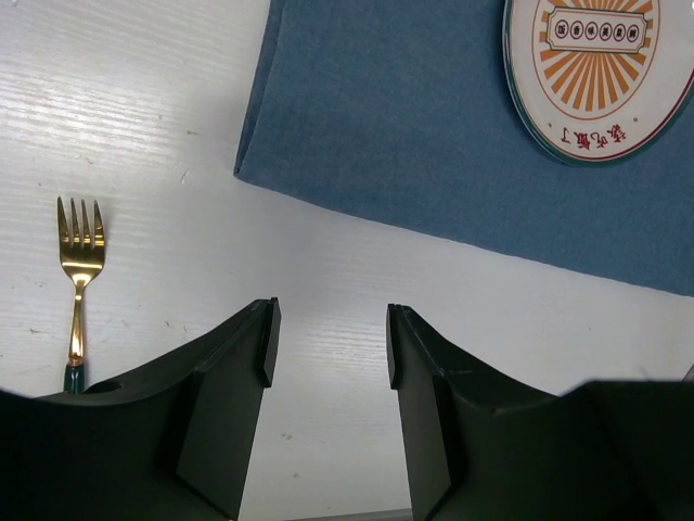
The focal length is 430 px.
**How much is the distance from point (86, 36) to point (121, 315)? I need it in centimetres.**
16.2 centimetres

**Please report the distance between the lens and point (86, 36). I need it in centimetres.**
22.7 centimetres

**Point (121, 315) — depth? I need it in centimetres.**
27.2 centimetres

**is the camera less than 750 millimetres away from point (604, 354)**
Yes

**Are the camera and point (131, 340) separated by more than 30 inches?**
No

